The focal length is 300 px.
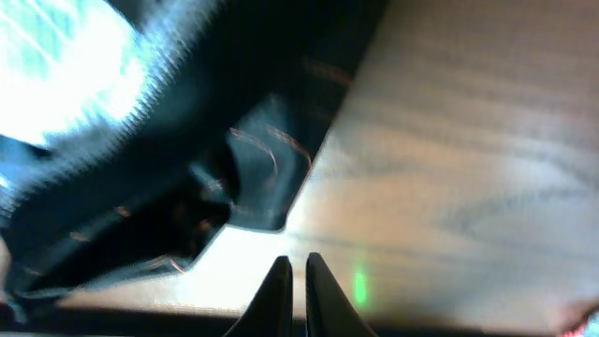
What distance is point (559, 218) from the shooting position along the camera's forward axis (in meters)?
0.143

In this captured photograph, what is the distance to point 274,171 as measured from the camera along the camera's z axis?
113mm

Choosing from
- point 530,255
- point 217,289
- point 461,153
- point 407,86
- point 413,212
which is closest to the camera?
point 407,86

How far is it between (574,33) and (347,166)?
74 millimetres

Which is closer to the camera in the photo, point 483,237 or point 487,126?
point 487,126

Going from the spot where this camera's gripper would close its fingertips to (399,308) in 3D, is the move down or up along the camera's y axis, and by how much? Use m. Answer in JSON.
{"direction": "down", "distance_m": 0.073}

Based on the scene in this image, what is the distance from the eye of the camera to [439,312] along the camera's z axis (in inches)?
9.38

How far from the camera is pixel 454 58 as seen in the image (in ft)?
0.277

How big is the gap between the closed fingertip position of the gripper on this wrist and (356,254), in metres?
0.083

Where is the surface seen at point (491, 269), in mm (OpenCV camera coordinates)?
(118, 62, 182)

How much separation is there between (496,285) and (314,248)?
13.3 centimetres

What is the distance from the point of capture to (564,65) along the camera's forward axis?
8.6 cm

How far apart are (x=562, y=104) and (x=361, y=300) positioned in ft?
0.574

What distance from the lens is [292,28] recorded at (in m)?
0.078

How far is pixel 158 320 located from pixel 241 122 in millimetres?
212

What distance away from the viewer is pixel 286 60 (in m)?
0.084

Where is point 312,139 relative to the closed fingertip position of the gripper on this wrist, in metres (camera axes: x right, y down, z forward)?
(0.006, -0.045, 0.010)

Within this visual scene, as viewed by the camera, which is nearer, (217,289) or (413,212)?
(413,212)

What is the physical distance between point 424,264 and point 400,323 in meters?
0.111

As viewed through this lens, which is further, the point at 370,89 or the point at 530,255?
the point at 530,255

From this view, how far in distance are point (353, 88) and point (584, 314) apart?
0.955ft

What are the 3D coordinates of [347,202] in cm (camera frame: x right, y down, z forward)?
(2.2, 1.6, 13.4)

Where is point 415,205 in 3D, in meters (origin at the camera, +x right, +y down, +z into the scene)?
(0.053, 0.017, 0.136)

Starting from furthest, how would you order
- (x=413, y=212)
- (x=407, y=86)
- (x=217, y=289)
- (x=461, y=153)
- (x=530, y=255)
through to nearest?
(x=217, y=289)
(x=530, y=255)
(x=413, y=212)
(x=461, y=153)
(x=407, y=86)

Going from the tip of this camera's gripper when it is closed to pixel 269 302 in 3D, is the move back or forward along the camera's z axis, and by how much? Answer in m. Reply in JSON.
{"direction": "back", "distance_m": 0.031}

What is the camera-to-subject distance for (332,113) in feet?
0.321

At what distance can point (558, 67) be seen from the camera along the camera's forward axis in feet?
0.283
